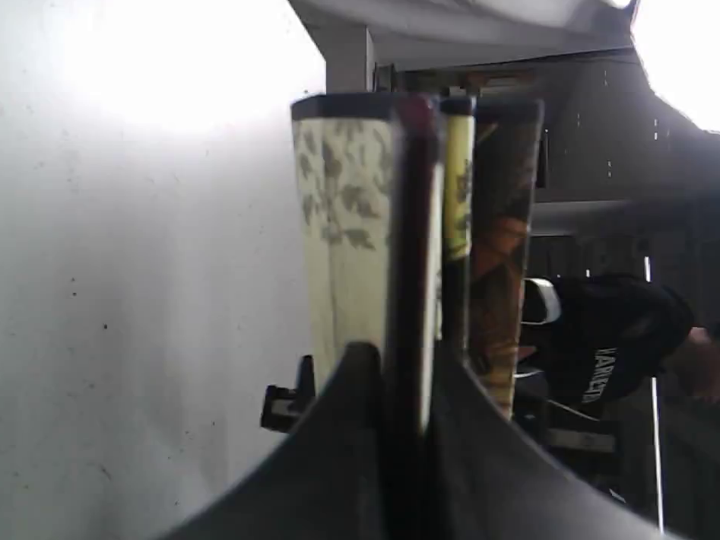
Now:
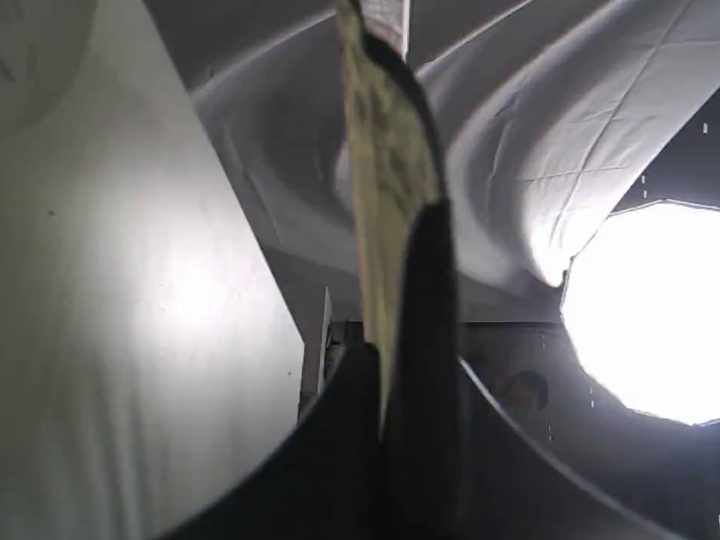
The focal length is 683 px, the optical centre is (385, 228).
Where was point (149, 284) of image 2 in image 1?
out of view
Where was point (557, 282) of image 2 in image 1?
[626, 2]
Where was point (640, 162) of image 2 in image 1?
out of view
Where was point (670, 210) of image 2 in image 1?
out of view
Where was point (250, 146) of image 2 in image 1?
out of view
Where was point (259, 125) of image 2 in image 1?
out of view
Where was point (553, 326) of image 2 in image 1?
[621, 52]
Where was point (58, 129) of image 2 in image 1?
out of view
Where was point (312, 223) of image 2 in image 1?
out of view
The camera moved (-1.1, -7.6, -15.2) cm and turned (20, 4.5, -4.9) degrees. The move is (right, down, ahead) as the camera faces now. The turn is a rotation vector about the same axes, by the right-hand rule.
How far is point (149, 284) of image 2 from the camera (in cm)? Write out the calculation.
Match in image 1: out of view, so can't triangulate
Depth by eye ≈ 35.5 cm
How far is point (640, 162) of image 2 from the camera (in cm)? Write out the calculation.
Match in image 1: out of view, so can't triangulate
Depth by eye ≈ 208.4 cm
